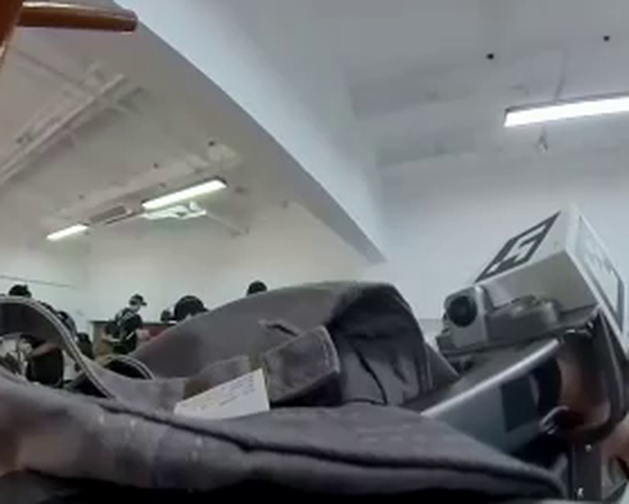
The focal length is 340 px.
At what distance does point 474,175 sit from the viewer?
3600 mm

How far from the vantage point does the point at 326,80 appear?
2243 mm

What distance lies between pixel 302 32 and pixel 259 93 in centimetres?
101.4

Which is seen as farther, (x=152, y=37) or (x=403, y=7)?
(x=403, y=7)

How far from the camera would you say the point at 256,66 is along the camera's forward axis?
1.258 metres

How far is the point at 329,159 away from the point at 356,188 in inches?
24.62

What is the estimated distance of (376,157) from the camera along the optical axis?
3606 mm

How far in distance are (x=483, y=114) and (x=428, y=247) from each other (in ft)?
4.373

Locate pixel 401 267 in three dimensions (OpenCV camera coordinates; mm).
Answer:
(881, 154, 3632)

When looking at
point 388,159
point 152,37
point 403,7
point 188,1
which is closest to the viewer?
point 152,37

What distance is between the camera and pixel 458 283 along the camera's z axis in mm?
3490

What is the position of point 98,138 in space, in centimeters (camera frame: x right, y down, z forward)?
(-208.8, -121.4, 289.0)

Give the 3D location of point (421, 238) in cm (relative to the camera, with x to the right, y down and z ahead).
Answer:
(108.9, -13.9, 364.5)

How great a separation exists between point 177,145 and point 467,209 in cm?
297.3

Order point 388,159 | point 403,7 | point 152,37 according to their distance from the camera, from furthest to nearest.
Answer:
point 388,159 > point 403,7 > point 152,37

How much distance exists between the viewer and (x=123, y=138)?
296.1 centimetres

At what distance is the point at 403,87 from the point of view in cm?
277.9

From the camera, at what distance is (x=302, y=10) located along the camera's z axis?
6.499 ft

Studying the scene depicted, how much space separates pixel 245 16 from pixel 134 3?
73.6 cm

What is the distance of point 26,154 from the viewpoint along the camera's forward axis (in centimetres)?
267.2

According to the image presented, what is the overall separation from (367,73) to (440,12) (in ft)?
2.256

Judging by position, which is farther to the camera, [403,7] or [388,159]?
[388,159]

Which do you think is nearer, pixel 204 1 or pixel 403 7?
pixel 204 1
